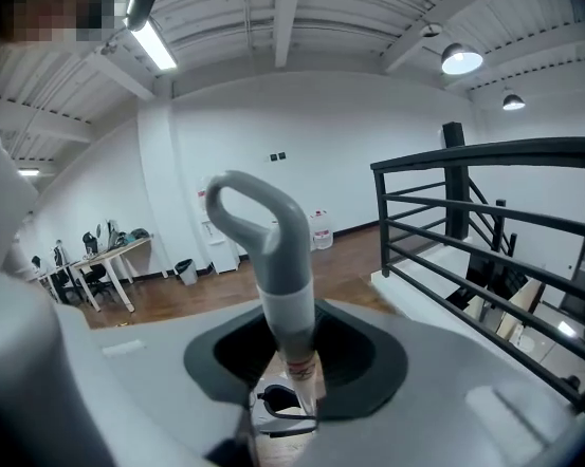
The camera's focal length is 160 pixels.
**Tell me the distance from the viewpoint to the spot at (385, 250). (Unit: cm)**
It's roughly 110.3 centimetres from the lens.

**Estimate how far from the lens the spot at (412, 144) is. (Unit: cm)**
Close to 222.1 centimetres.

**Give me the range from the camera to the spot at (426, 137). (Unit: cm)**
About 221.6 centimetres from the camera.

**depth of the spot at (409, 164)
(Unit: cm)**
66.0 centimetres or so.

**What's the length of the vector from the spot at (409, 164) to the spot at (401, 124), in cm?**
I'd say 250.2 centimetres.

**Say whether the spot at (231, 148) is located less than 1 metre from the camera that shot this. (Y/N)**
N

